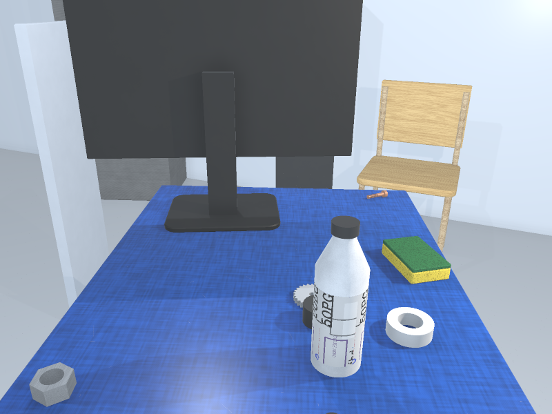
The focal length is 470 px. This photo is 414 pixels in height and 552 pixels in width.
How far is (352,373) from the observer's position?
1.780 feet

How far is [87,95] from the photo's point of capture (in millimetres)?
845

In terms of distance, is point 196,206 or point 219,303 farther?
point 196,206

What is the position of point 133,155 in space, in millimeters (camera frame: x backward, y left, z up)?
(-893, 270, 97)

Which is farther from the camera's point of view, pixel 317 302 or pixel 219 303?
pixel 219 303

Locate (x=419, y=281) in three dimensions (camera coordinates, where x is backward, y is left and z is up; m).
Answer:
(-0.719, -0.218, -0.113)

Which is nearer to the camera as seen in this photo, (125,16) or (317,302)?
(317,302)

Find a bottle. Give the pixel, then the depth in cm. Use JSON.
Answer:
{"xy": [339, 301], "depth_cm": 49.8}

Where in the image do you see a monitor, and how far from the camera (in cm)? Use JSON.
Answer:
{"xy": [216, 90], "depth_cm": 83.0}

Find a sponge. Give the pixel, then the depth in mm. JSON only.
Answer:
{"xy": [416, 259], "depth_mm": 735}

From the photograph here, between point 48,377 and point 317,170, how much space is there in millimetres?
1905

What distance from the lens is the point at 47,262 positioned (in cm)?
235.2

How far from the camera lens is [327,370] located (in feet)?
1.763

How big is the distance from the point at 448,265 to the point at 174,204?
542 millimetres

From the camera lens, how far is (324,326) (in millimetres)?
518

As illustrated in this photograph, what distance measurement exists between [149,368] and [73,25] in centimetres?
58.6

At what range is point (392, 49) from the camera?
2.641m

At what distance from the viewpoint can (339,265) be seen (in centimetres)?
48.9

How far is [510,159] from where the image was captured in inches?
102.84

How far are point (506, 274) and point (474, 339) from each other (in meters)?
1.899
